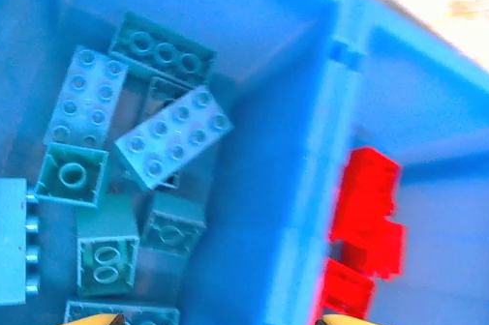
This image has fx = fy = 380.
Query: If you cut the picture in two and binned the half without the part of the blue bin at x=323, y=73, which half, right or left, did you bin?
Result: Left
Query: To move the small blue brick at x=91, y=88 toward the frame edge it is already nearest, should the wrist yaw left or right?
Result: Right
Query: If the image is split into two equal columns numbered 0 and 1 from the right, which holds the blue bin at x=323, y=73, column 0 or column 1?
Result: Column 0
